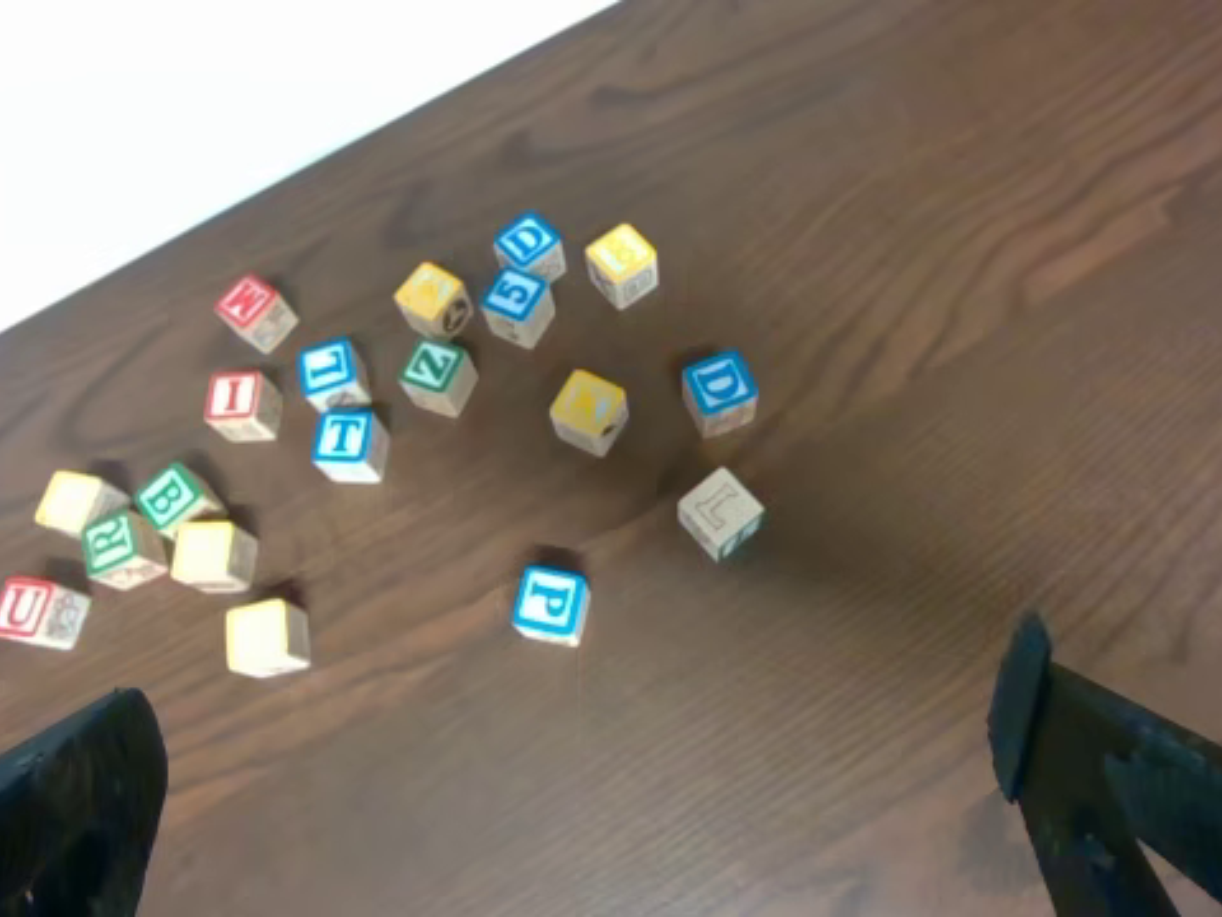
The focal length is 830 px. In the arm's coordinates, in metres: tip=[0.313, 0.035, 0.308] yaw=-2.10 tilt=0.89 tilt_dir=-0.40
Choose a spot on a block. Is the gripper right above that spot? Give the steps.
Block: pixel (266, 627)
Where the gripper would land: (675, 829)
Gap right in the image: about -0.195 m
Gap up in the image: about 0.088 m
Image right, in the arm's axes = (cos(yaw), sin(yaw)) = (cos(-2.10), sin(-2.10)) = (-0.505, -0.863)
Image up, in the arm's axes = (-sin(yaw), cos(yaw)) = (0.863, -0.505)
Move = gap right * image right + gap up * image up = -0.195 * (-0.505, -0.863) + 0.088 * (0.863, -0.505) = (0.174, 0.124) m
Goal = tip + move = (0.313, 0.035) + (0.174, 0.124) = (0.487, 0.159) m
Distance to move = sqrt(0.174^2 + 0.124^2) = 0.214 m
Lined up (within 0.02 m)? 0.214 >= 0.02, so no
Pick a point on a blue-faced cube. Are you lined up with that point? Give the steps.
Blue-faced cube: pixel (556, 597)
Where the gripper would land: (675, 829)
Gap right in the image: about -0.050 m
Gap up in the image: about 0.099 m
Image right, in the arm's axes = (cos(yaw), sin(yaw)) = (cos(-2.10), sin(-2.10)) = (-0.505, -0.863)
Image up, in the arm's axes = (-sin(yaw), cos(yaw)) = (0.863, -0.505)
Move = gap right * image right + gap up * image up = -0.050 * (-0.505, -0.863) + 0.099 * (0.863, -0.505) = (0.111, -0.007) m
Goal = tip + move = (0.313, 0.035) + (0.111, -0.007) = (0.424, 0.028) m
Distance to move = sqrt(0.111^2 + (-0.007)^2) = 0.111 m
Lined up (within 0.02 m)? 0.111 >= 0.02, so no
